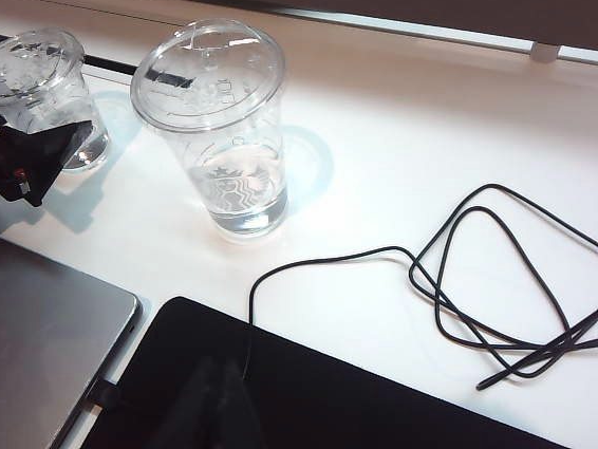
remaining gripper advance to the upright cup near (36, 90):
29.9 centimeters.
the upright cup near (36, 90) side relative to gripper (left/right):
Left.
